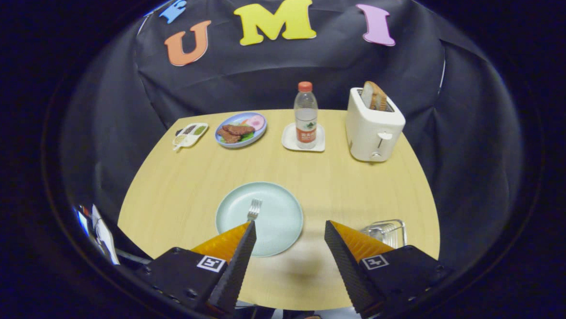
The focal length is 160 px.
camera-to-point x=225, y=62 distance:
566 millimeters
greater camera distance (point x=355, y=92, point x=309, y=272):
point x=355, y=92
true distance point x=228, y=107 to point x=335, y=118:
562 millimeters
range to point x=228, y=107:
770 millimeters
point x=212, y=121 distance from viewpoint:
680 millimeters
